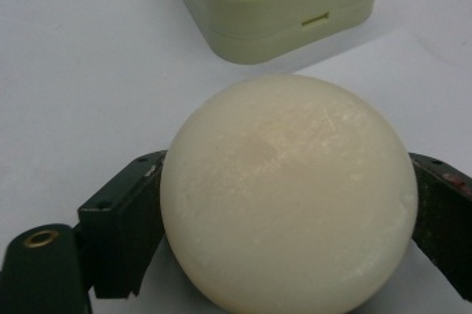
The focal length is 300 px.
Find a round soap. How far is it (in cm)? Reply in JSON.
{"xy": [289, 183], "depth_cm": 6.7}
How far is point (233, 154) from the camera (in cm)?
7.0
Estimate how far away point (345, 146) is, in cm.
7.0
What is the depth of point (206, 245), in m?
0.063
